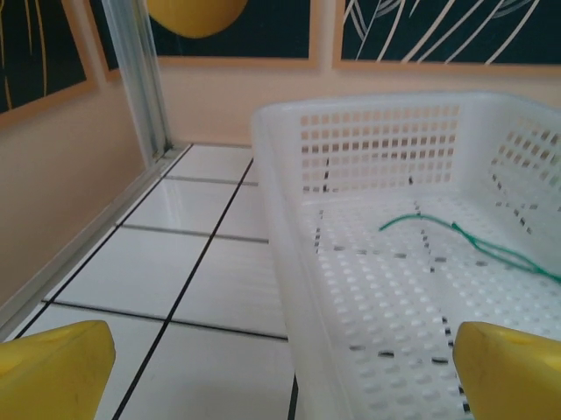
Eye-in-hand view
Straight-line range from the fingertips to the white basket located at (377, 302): 7.2 in.
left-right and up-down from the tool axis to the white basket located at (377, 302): 2.8 in right; 4.0 in down.
